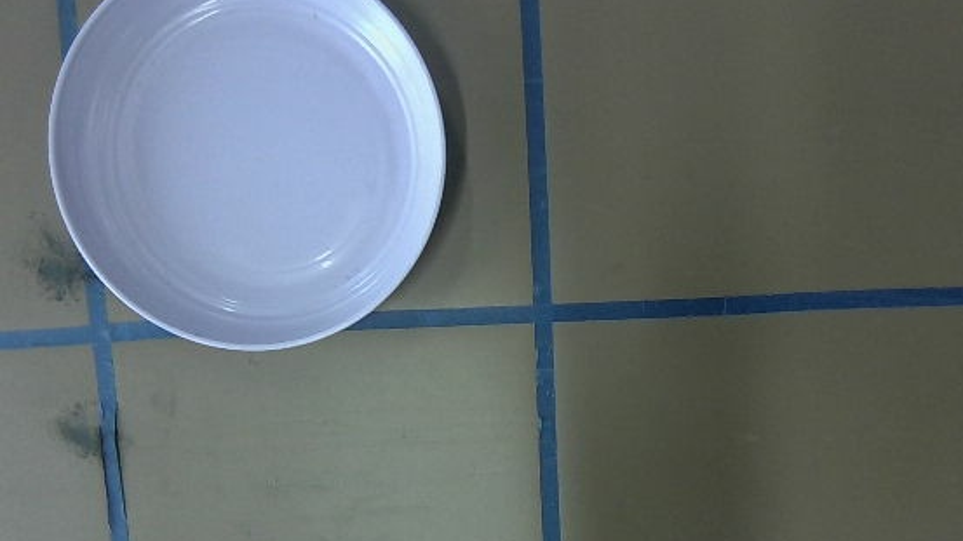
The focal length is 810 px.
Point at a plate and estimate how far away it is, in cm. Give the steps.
Position in the image: (249, 133)
Edge pixels: (49, 146), (444, 146)
Size in pixels = 444 − 49 = 395 px
True size ≈ 19.6 cm
Depth = focal length × true size ÷ size in pixels = 810 × 19.6 ÷ 395 = 40.2 cm
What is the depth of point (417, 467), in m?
0.44
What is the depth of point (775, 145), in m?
0.42
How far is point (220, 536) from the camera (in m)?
0.45
